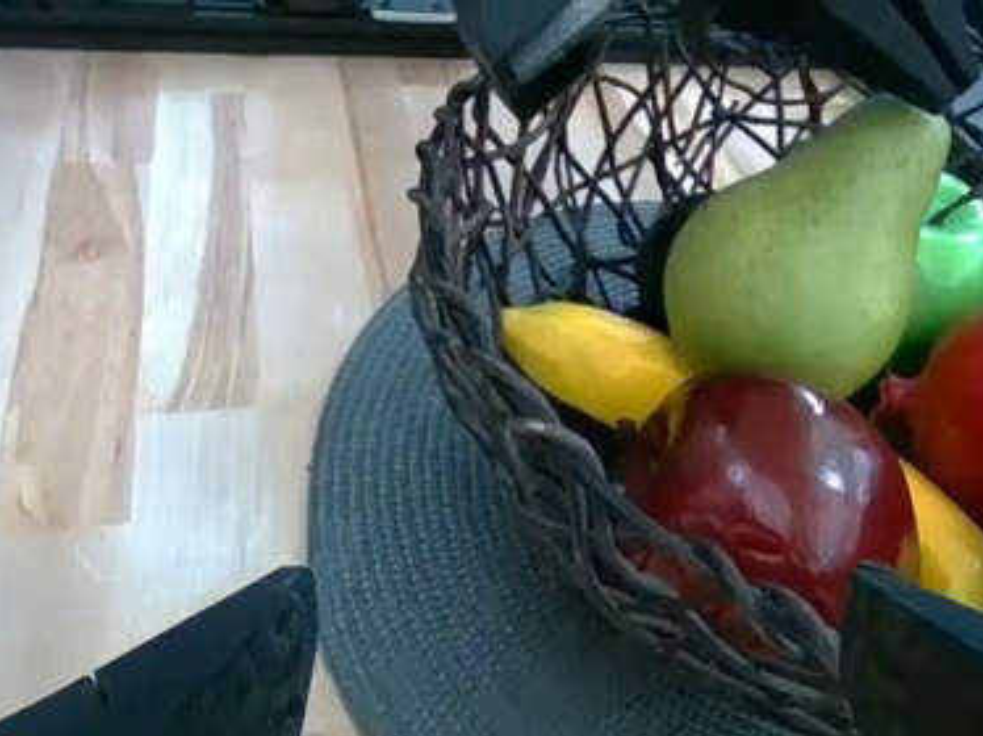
**Numbering the items starting from the image's left edge, which gets number 1, the green apple near (960, 240) or the pear near (792, 258)?
(A) the pear
(B) the green apple**
A

**In a per-half count of items, which half's total, right or left, does the pear near (792, 258) add to?
(A) right
(B) left**
A

**Does the left side of the frame lie nearer to the green apple near (960, 240) than the right side does?
(A) no
(B) yes**
A

